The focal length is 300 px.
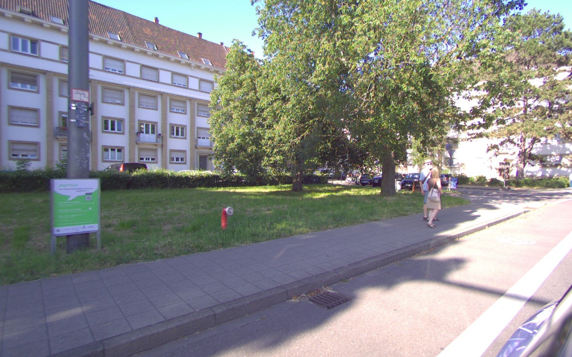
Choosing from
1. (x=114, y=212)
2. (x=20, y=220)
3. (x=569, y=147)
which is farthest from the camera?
(x=569, y=147)

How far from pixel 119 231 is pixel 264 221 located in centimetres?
333

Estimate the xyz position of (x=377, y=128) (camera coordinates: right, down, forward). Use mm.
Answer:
(4000, -2103, 13324)

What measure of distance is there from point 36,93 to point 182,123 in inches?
572

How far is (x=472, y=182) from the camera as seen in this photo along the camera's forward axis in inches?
1455

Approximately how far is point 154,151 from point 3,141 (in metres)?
13.4

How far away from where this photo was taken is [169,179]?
21.0m

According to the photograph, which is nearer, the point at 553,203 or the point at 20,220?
the point at 20,220

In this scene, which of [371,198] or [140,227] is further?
[371,198]

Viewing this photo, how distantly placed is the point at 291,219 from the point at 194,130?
34335 millimetres

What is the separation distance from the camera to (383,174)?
16.5m

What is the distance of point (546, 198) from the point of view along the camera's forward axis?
18624 mm

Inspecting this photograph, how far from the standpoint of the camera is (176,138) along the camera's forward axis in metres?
38.3

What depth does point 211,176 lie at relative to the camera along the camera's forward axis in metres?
23.4

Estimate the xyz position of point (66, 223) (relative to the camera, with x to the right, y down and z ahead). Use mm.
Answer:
(-3586, 716, 4968)

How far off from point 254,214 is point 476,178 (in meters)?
45.1

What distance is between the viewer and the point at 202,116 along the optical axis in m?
40.8

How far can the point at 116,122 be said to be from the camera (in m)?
39.1

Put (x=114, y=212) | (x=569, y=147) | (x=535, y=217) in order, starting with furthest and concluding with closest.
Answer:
(x=569, y=147) → (x=535, y=217) → (x=114, y=212)

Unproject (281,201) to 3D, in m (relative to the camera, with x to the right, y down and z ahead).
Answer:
(-0.18, 0.88, 12.14)

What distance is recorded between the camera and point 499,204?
1360 centimetres

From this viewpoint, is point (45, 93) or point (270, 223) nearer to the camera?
point (270, 223)

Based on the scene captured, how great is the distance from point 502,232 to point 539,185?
31.6 meters
